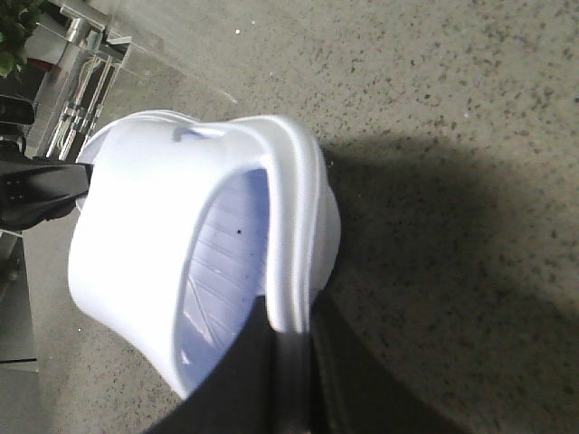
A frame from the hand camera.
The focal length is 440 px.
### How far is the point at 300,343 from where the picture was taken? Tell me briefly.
Depth: 9.2 centimetres.

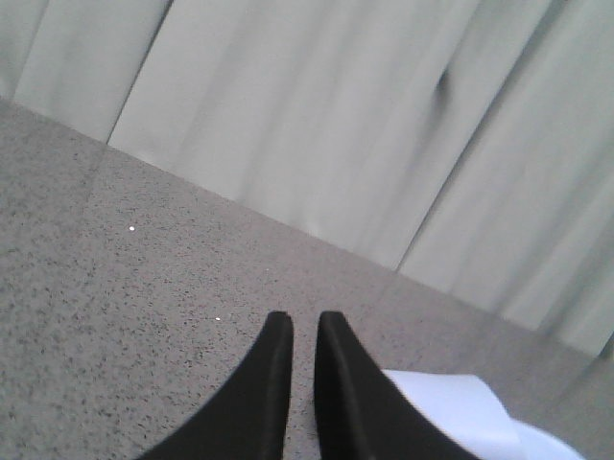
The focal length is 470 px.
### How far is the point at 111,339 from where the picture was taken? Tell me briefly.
Depth: 30.8 centimetres.

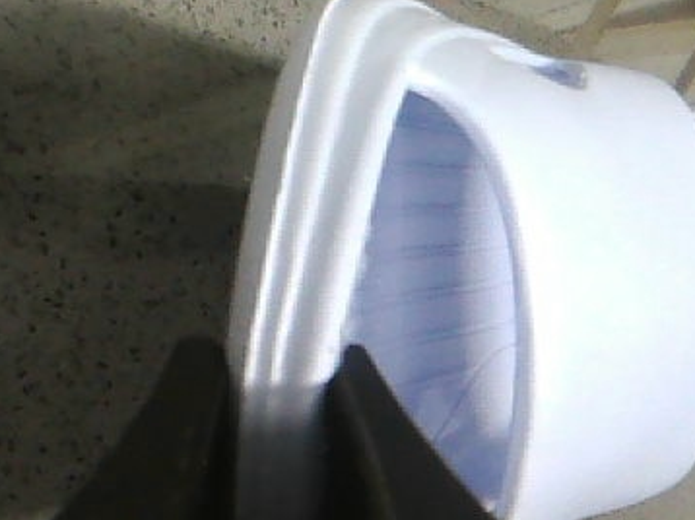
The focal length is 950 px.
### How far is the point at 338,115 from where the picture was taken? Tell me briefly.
Depth: 12.0 centimetres.

